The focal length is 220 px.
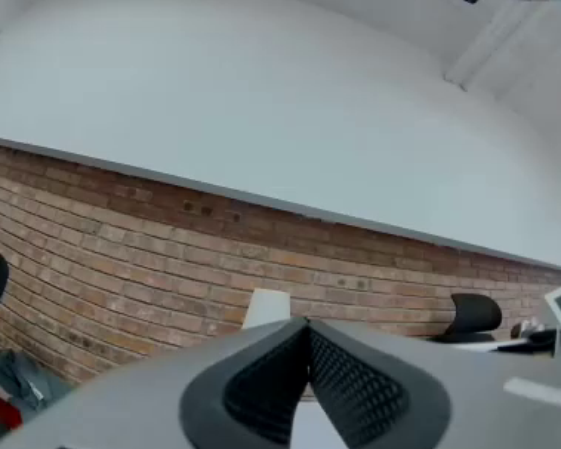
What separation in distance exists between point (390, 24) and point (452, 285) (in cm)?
197.2

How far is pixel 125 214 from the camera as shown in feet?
2.605

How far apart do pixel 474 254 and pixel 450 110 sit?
3.161 feet

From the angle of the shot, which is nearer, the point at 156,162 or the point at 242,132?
the point at 156,162

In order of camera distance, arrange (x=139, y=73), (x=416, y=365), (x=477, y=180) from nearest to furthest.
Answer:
(x=416, y=365) < (x=139, y=73) < (x=477, y=180)

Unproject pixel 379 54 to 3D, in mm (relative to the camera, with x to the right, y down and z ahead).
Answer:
(661, -1162, 1194)

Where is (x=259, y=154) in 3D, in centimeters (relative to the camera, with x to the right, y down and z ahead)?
(-7.8, -25.6, 79.9)

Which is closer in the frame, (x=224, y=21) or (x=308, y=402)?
(x=308, y=402)

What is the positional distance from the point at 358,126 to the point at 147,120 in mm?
904

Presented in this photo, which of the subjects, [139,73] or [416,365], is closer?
[416,365]

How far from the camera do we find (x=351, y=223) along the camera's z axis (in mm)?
840

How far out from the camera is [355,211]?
2.621 feet

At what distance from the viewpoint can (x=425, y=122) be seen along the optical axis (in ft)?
3.440

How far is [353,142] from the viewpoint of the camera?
35.18 inches

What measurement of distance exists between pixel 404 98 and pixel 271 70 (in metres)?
0.787

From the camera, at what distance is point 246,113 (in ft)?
2.779

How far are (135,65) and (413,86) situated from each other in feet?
5.254

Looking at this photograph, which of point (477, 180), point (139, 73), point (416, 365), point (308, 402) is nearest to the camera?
point (416, 365)

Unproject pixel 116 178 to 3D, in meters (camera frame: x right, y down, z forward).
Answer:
(-0.693, -0.183, 0.824)

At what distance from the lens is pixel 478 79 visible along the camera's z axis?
4.413 feet

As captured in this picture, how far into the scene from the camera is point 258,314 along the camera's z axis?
25.18 inches

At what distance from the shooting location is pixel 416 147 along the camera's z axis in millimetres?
967

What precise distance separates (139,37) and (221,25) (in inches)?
18.44
